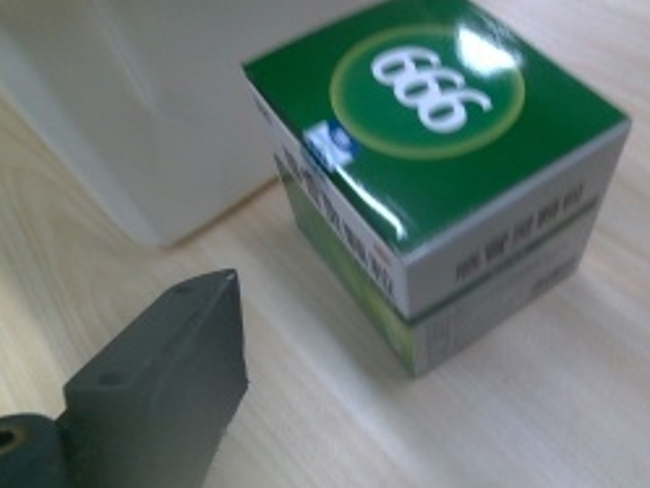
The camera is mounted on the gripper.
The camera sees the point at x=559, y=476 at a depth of 0.162 metres.
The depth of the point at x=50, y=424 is 0.068 metres.
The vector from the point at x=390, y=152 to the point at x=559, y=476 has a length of 0.110 metres.
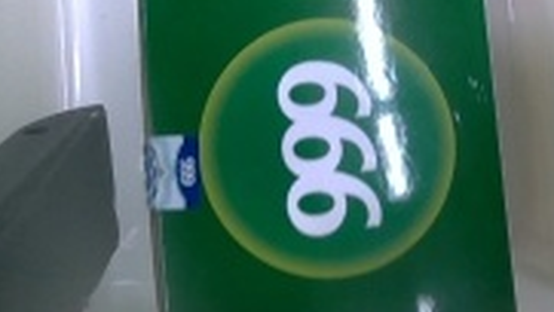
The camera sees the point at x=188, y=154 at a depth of 0.145 metres.
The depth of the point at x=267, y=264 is 0.145 metres.
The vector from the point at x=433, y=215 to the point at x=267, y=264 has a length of 0.037 metres.
